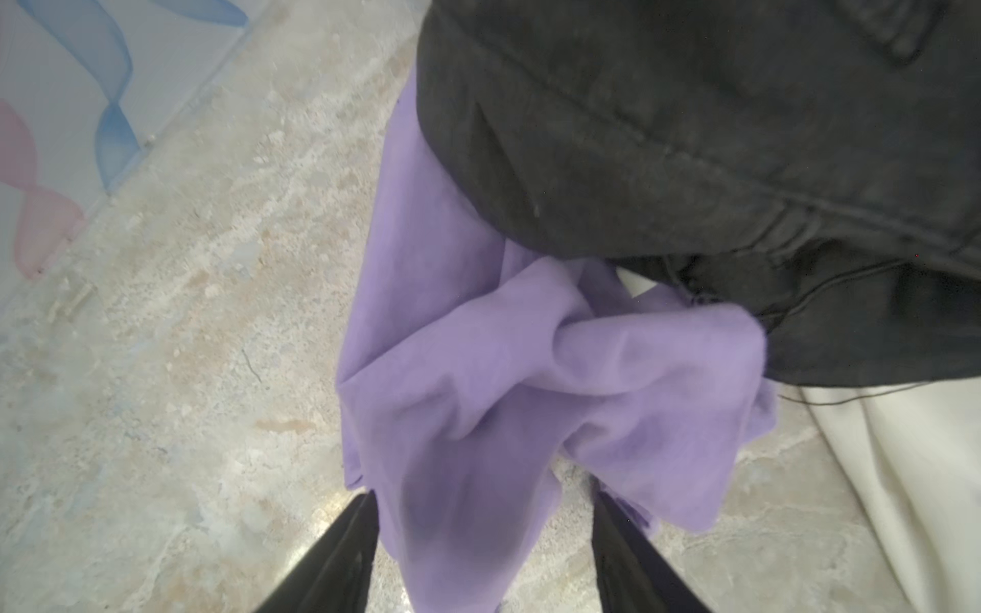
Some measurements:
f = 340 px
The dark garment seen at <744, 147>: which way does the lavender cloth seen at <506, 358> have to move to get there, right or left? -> Right
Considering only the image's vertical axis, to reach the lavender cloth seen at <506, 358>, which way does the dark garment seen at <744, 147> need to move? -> Down
